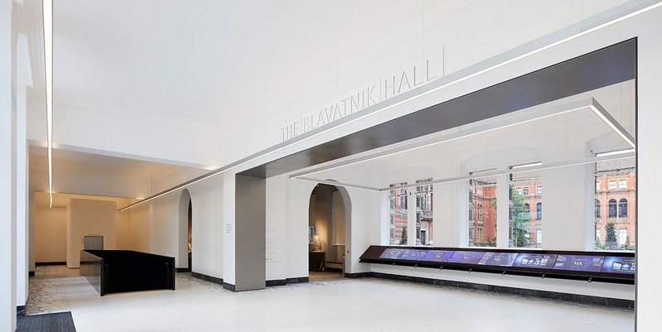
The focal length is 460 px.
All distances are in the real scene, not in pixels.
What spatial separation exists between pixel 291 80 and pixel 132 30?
91.2 inches

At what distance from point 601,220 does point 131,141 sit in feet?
29.5

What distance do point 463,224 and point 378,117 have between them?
21.1 ft

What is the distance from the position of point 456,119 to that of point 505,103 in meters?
0.72

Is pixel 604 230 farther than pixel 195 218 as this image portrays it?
No

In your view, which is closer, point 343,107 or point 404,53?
point 404,53

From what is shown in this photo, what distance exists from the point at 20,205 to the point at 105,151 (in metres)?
1.87

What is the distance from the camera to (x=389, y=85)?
5.32m

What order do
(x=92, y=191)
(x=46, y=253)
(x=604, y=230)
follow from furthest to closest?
1. (x=46, y=253)
2. (x=92, y=191)
3. (x=604, y=230)

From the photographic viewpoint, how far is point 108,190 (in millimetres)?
16656

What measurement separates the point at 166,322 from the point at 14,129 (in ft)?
12.1

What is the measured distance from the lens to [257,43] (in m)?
5.55

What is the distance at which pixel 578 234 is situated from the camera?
8.59 m

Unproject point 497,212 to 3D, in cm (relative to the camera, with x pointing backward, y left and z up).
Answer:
(-1038, -375, -104)

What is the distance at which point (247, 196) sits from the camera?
1004 cm

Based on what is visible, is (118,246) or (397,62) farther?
(118,246)

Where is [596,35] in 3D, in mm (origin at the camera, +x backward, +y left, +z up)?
(-3316, -1913, 942)

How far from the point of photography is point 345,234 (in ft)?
42.2

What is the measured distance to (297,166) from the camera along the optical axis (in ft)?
28.5

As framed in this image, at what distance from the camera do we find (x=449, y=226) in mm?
11203

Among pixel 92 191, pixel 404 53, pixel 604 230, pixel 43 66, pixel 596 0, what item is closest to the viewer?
pixel 596 0

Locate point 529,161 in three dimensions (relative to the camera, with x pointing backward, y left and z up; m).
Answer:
(-9.77, -4.19, 0.09)

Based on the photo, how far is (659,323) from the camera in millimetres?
2768
